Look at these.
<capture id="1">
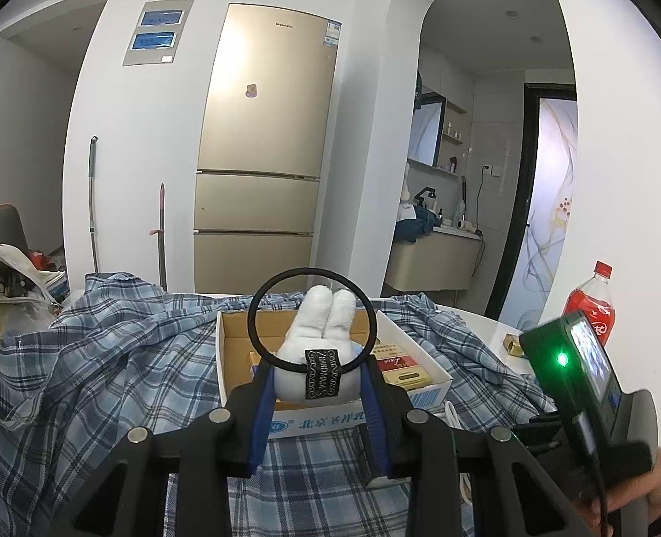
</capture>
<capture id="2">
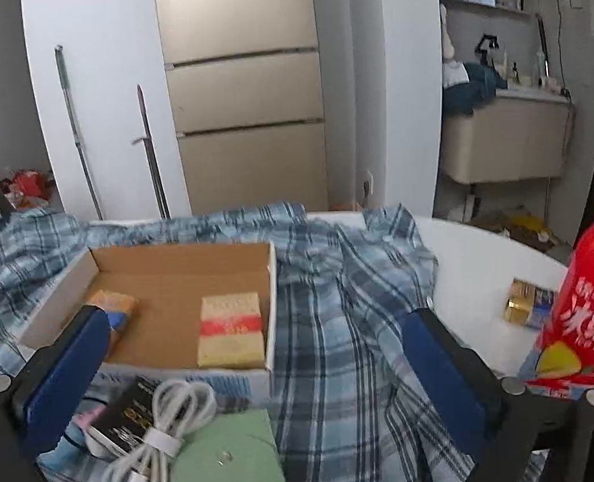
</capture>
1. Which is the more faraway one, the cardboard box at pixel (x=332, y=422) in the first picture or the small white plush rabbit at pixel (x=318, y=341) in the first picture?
the cardboard box
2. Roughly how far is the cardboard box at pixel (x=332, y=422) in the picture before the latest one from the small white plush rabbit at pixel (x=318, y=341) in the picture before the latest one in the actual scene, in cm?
15.5 cm
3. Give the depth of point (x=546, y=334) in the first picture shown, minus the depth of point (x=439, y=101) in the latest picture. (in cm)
-111.1 cm
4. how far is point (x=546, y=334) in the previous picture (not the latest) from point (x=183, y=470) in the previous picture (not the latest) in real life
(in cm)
16.3 cm
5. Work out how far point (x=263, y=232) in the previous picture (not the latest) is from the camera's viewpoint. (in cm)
118.2 cm
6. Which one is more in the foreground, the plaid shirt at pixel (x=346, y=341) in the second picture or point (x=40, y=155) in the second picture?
the plaid shirt at pixel (x=346, y=341) in the second picture
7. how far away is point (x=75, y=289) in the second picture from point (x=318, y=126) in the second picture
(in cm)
99.1 cm
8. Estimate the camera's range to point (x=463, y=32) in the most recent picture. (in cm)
145.4 cm
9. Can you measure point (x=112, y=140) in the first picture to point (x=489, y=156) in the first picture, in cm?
264.7 cm
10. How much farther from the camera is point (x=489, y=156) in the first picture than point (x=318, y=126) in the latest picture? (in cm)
74.7 cm
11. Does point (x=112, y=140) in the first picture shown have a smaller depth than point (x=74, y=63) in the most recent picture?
yes
